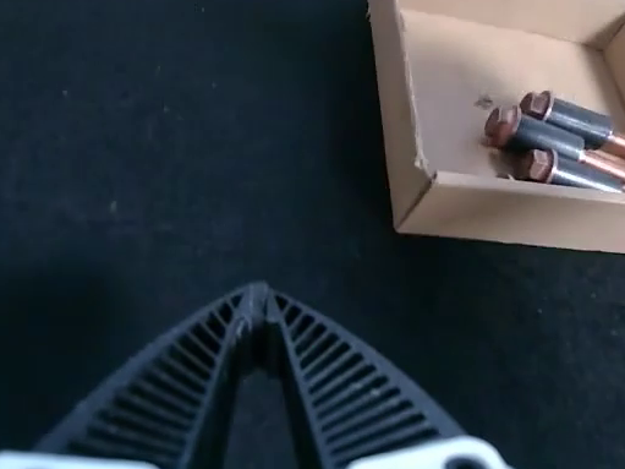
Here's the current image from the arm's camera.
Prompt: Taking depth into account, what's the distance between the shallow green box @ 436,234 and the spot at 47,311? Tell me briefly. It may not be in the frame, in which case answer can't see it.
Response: can't see it

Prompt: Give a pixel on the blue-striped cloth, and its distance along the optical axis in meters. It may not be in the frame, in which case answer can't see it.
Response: can't see it

Prompt: How far off is the spot at 258,334 from whoever took this picture? Tell me briefly.
Response: The depth is 0.120 m.

Prompt: how far apart the spot at 487,468 and the spot at 325,227
Tell me briefly.
Response: Close to 0.156 m.

Prompt: What distance is the box @ 517,212 from the camera at? Tell me briefly. It may not be in the frame, in which case answer can't see it.
Response: About 0.229 m from the camera.

